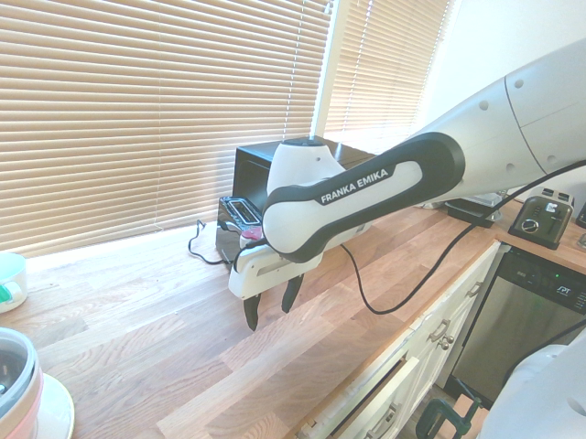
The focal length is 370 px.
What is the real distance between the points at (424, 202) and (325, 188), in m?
0.106
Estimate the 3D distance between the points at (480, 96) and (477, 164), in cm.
6.9
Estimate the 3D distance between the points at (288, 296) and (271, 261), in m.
0.142
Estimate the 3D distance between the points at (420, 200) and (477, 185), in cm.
5.5
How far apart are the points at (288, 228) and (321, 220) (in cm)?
4.3
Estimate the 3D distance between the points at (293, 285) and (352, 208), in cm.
33.5
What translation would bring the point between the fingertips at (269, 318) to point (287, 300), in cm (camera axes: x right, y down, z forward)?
3.5, -3.2, 1.3
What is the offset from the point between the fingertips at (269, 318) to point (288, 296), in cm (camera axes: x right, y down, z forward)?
3.7, -4.0, 0.9
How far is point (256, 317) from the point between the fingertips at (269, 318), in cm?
5.6
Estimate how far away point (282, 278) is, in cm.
64.3
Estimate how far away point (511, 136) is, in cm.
33.1
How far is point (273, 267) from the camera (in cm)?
61.5
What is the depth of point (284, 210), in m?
0.442
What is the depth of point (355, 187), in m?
0.391
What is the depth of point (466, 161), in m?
0.346
